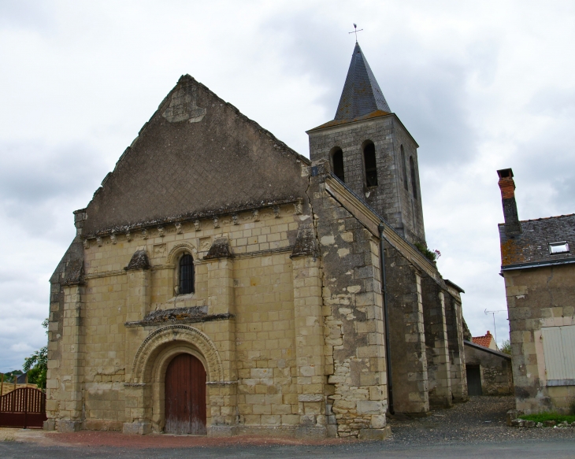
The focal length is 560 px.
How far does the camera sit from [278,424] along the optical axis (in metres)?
12.6

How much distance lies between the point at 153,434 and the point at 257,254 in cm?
516

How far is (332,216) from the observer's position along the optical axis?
43.0ft

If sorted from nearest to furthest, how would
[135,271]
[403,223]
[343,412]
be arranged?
1. [343,412]
2. [135,271]
3. [403,223]

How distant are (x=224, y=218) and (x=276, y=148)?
2169 mm

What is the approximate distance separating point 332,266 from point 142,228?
214 inches

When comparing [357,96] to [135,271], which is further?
[357,96]

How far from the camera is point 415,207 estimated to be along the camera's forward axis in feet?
90.2

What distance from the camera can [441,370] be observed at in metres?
17.4

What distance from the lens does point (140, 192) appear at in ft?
51.3

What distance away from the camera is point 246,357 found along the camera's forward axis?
13289 millimetres

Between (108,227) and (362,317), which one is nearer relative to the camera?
(362,317)

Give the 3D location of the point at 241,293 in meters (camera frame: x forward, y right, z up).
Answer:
(13.66, -1.11, -1.54)

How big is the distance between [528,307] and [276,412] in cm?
645

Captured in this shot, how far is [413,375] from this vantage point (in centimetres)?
1497

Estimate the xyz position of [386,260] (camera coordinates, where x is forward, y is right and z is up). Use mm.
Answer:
(16078, 2814, -874)

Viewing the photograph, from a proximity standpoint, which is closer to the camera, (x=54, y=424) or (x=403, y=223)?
(x=54, y=424)

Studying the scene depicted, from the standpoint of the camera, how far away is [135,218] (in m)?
15.5

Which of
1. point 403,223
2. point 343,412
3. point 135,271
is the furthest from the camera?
point 403,223

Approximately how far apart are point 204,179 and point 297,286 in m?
4.05

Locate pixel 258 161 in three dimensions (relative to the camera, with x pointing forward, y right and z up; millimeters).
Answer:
(14148, -720, 1697)

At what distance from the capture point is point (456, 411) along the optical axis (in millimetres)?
16656

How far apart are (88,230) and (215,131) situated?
15.6ft
